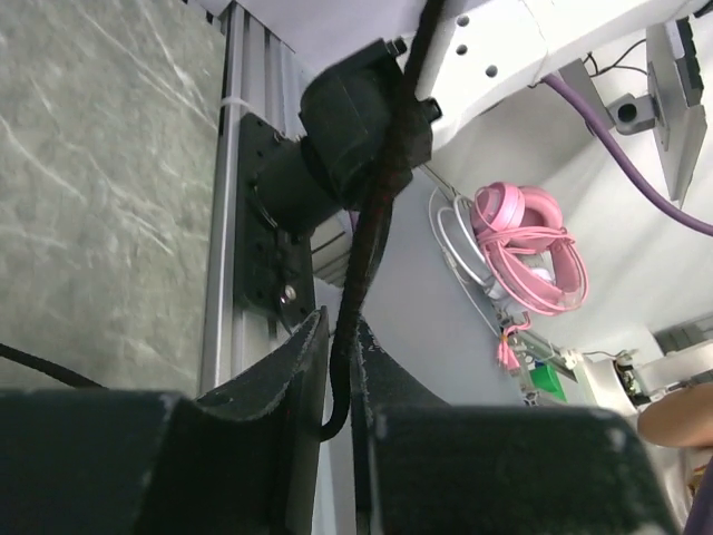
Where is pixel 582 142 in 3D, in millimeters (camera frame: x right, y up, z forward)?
(461, 260, 878)

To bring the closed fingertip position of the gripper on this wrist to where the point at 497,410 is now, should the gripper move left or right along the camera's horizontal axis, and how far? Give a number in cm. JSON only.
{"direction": "right", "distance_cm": 1.7}

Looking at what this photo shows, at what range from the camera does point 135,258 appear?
0.819 ft

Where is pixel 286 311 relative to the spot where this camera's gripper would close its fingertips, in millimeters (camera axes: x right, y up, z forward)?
(-42, -11, 159)

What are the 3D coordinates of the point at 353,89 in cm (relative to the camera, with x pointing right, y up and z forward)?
(-0.1, 11.0, 26.5)

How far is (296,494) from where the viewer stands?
9.3cm

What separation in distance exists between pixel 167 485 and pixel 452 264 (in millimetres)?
615

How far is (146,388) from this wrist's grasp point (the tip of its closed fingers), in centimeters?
13.0

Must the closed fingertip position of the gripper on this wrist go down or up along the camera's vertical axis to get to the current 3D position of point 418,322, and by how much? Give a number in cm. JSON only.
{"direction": "down", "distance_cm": 4.0}

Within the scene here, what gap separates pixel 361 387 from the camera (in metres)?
0.084

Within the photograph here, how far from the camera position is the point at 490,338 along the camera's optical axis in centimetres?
63.5

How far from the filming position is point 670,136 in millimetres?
560

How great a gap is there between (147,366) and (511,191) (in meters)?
0.542

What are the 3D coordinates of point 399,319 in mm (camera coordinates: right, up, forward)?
(46, -51, 453)

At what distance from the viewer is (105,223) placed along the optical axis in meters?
0.244

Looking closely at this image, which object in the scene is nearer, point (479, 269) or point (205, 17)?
point (205, 17)

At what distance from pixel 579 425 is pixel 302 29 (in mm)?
591

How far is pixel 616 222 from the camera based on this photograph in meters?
1.145

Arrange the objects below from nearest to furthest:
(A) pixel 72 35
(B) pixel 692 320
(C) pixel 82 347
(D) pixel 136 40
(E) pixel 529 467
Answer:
1. (E) pixel 529 467
2. (C) pixel 82 347
3. (A) pixel 72 35
4. (D) pixel 136 40
5. (B) pixel 692 320

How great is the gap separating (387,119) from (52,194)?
189 millimetres

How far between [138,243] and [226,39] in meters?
0.309

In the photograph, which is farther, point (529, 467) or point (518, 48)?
point (518, 48)

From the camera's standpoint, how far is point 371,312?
0.416 metres

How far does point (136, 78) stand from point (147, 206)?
0.374 feet

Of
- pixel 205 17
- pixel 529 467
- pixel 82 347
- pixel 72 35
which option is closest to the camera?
pixel 529 467

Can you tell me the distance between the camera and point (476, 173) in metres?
0.901

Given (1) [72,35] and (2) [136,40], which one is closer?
(1) [72,35]
